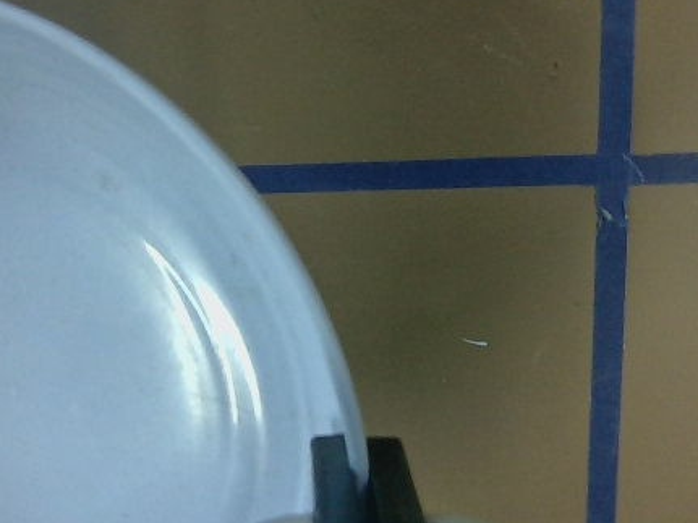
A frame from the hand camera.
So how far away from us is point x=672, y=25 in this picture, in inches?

around 9 inches

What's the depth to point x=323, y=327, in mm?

around 161 millimeters

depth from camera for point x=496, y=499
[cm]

around 28 centimeters

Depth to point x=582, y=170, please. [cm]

around 25 centimeters

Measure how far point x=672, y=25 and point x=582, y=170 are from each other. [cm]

around 5 centimeters

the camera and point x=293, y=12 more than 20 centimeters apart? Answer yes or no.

yes

